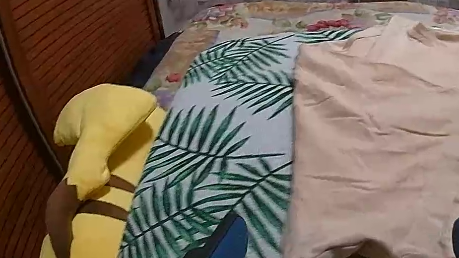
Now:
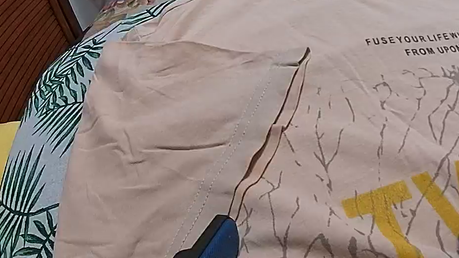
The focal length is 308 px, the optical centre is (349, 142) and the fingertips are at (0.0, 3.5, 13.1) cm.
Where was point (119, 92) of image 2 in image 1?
[339, 85]
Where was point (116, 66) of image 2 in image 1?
[331, 66]
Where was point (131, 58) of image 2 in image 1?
[342, 64]
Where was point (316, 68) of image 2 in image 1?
out of view
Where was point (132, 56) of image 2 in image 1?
[342, 63]
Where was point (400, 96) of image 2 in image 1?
out of view
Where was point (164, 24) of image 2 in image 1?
[358, 47]
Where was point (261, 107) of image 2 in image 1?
out of view
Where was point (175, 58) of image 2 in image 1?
[389, 75]
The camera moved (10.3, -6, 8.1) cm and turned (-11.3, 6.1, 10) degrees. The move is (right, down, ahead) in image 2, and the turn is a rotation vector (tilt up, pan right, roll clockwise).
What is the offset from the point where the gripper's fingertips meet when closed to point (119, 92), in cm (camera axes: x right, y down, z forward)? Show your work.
Same point in image 1: (339, 85)
Lens distortion: too large to triangulate
Depth: about 15.6 cm
Right of the camera: about -14.9 cm
Down from the camera: about -3.2 cm
From the fingertips = (right, down, depth) - fingertips = (-14.9, -3.2, 15.6) - (0.0, 3.5, 13.1) = (-14.9, -6.7, 2.5) cm
Between the fingers? no
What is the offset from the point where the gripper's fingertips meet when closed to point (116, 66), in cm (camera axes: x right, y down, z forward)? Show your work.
Same point in image 1: (331, 66)
Lens distortion: too large to triangulate
Depth: about 16.8 cm
Right of the camera: about -16.6 cm
Down from the camera: about -5.4 cm
From the fingertips = (right, down, depth) - fingertips = (-16.6, -5.4, 16.8) - (0.0, 3.5, 13.1) = (-16.6, -8.9, 3.7) cm
Between the fingers? no
